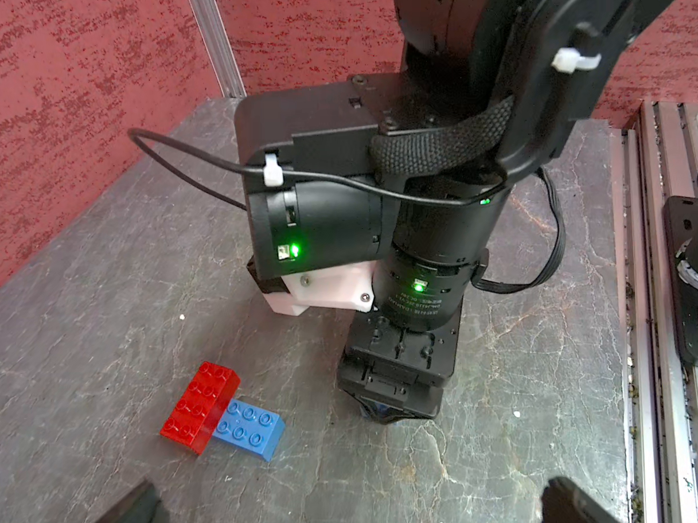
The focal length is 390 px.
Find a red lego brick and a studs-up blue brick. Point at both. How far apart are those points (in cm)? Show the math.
Red lego brick: at (202, 405), depth ≈ 31.0 cm
Studs-up blue brick: at (251, 427), depth ≈ 31.5 cm
Offset across the image ≈ 4.2 cm
Depth offset = 31.5 - 31.0 = 0.5 cm
Distance = sqrt(offset across the image^2 + depth offset^2) = sqrt(4.2^2 + 0.5^2) = 4.2 cm
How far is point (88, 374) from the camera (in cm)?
39.4
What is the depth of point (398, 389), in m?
0.243
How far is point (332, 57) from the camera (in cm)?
69.2
